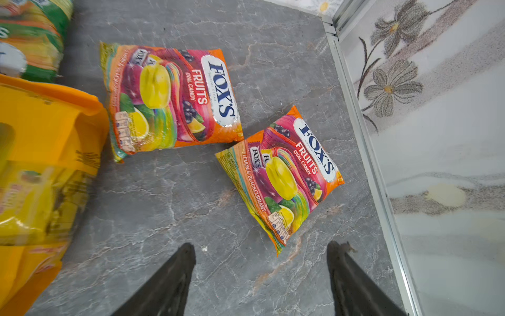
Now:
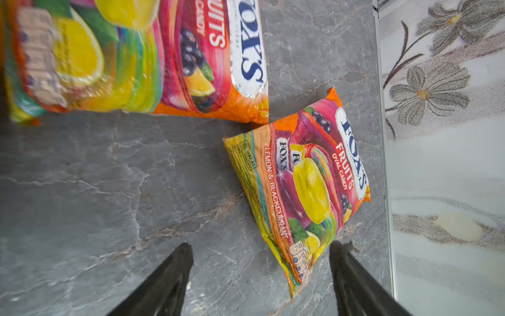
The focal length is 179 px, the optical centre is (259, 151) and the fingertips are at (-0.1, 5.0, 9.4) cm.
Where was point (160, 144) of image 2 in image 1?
[180, 164]
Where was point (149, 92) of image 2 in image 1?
[170, 136]
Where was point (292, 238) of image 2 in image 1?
[268, 210]
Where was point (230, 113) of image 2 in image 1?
[217, 138]
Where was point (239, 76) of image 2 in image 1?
[218, 116]
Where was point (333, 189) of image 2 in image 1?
[297, 175]
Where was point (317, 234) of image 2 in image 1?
[288, 206]
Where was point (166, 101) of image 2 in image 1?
[179, 139]
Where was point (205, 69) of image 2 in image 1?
[198, 117]
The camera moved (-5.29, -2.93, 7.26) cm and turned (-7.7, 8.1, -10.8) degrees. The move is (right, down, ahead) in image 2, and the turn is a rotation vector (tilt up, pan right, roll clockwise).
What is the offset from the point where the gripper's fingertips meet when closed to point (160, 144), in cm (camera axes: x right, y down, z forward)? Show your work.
Same point in image 1: (180, 164)
Lens distortion: small
Without the rotation = (180, 164) rotated by (7.7, -8.1, 10.8) degrees = (148, 121)
Shift in y = 121 - 144 = -23 px
Pixels from centre = 121 - 151 = -30 px
Depth = (focal length * move down - pixels from centre * move ahead) / shift = (179 * (-2.93) - (-30) * 7.26) / (-23) = (-524.47 - (-217.8)) / (-23) = -306.67 / (-23) = 13.3 cm
Right of the camera = (x - centre x) * depth / focal length = (160 - 259) * 13.3 / 179 = -7.4 cm
Down from the camera = (y - centre y) * depth / focal length = (144 - 151) * 13.3 / 179 = -0.5 cm
From the fingertips = (right, down, depth) - fingertips = (-7.4, -0.5, 13.3) - (-0.1, 5.0, 9.4) = (-7.3, -5.5, 3.9) cm
Between the fingers? no
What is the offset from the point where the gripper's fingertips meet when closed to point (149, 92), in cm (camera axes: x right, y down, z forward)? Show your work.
Same point in image 1: (170, 136)
Lens distortion: small
Without the rotation = (170, 136) rotated by (7.7, -8.1, 10.8) degrees = (140, 88)
Shift in x = 140 - 149 = -9 px, too small to triangulate
Estimated depth ≈ 10.1 cm
Right of the camera ≈ -6.2 cm
Down from the camera ≈ -3.1 cm
From the fingertips = (right, down, depth) - fingertips = (-6.2, -3.1, 10.1) - (-0.1, 5.0, 9.4) = (-6.1, -8.1, 0.7) cm
Between the fingers? no
